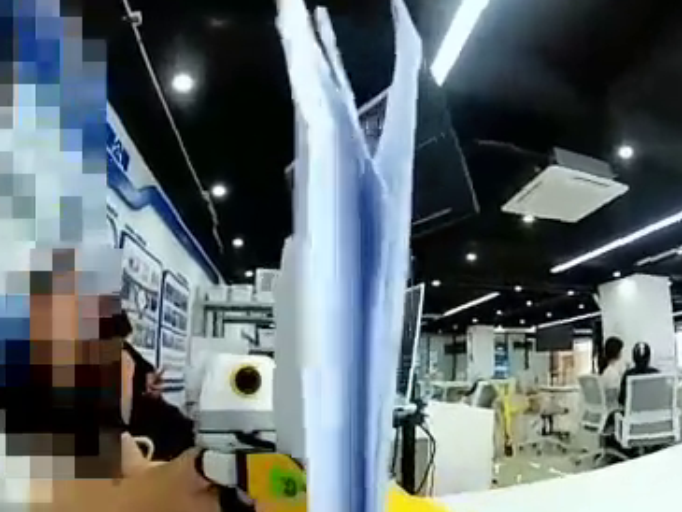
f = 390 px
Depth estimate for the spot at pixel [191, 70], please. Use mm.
Roughly 2485 millimetres.
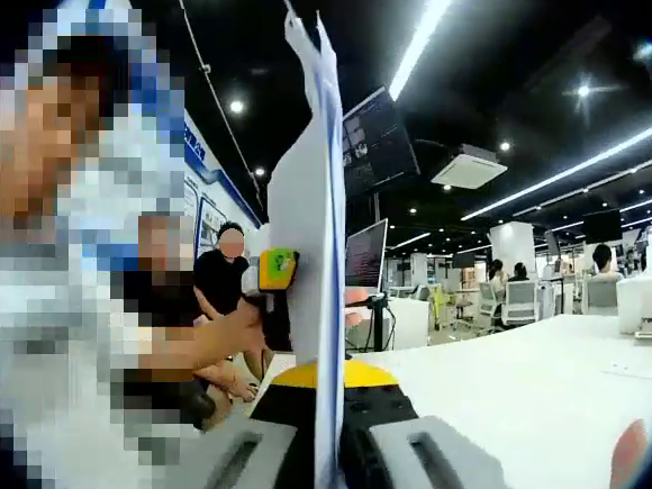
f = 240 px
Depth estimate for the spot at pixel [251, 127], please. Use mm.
Roughly 2799 millimetres.
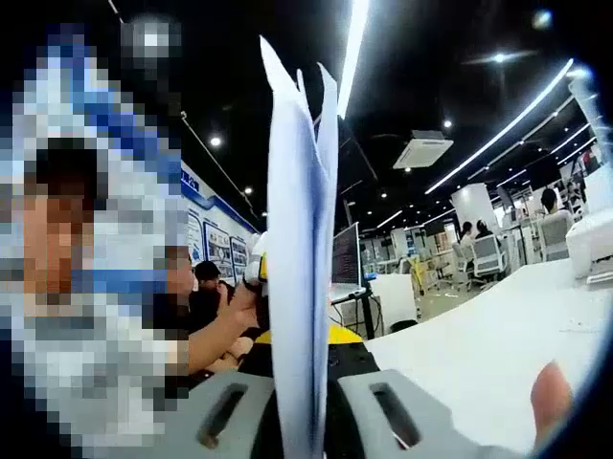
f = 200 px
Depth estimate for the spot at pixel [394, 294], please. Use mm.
Roughly 1816 millimetres.
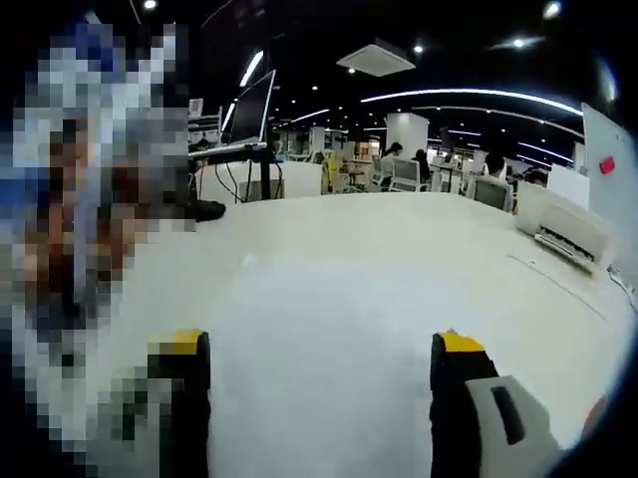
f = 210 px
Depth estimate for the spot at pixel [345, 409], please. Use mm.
Roughly 87 millimetres.
